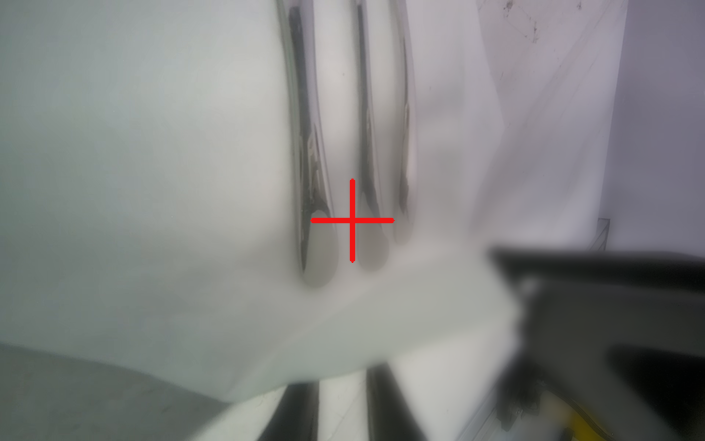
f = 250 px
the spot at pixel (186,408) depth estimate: 82 mm.
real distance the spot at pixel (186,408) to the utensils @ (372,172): 105 mm.
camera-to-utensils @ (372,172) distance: 111 mm.
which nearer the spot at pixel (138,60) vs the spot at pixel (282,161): The spot at pixel (138,60).
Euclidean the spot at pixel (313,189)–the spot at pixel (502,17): 166 mm.
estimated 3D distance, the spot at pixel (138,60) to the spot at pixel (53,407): 85 mm.
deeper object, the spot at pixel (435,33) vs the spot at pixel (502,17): The spot at pixel (502,17).
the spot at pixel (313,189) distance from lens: 94 mm.
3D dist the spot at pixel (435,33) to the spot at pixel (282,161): 99 mm.
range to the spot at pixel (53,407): 63 mm.
